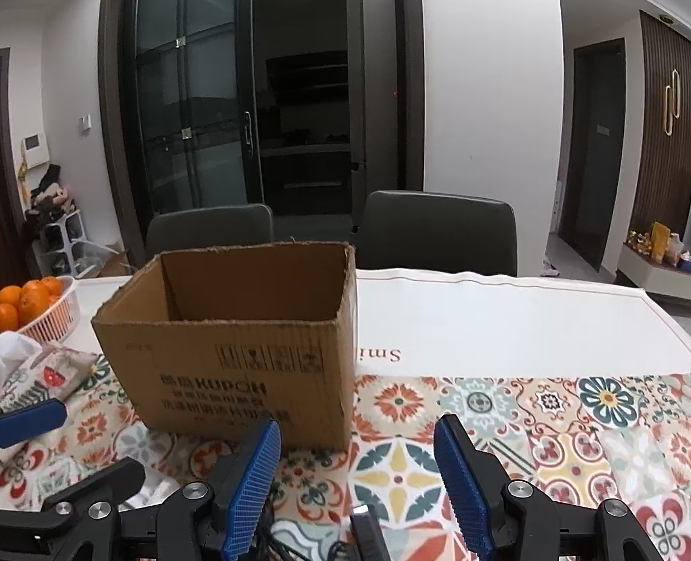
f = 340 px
1. For my depth test, please say which of pixel x=268, y=449 and pixel x=281, y=145 is the farther object.
pixel x=281, y=145
2. For my depth test, please say which of pixel x=276, y=337 and pixel x=350, y=230 is the farther object.
pixel x=350, y=230
3. For my depth test, please say which of pixel x=398, y=54 and pixel x=457, y=50 is the farther object.
pixel x=398, y=54
4. From pixel x=457, y=50, how far is pixel x=281, y=145?
2.44 metres
5. Find the real distance, not the image one, between pixel x=268, y=449 and pixel x=276, y=337.
0.14 metres
6. For this image, determine the depth of pixel x=108, y=249.
1.54 metres
